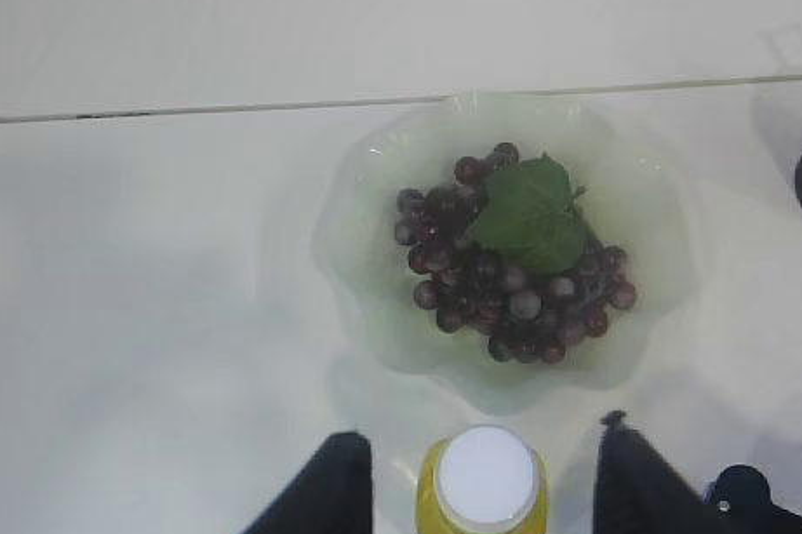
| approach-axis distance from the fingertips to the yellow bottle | 173 millimetres. |
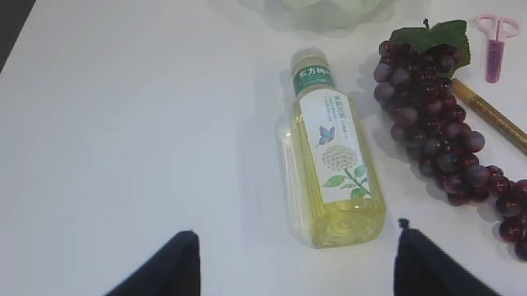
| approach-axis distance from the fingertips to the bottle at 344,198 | 200 millimetres. |
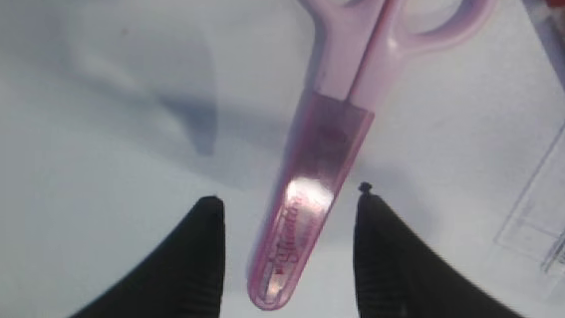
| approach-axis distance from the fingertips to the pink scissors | 32 millimetres. |
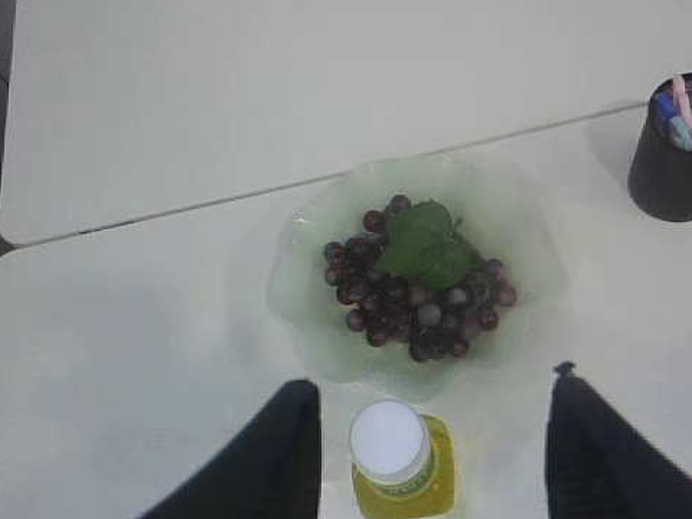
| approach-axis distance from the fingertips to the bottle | 189 millimetres. |
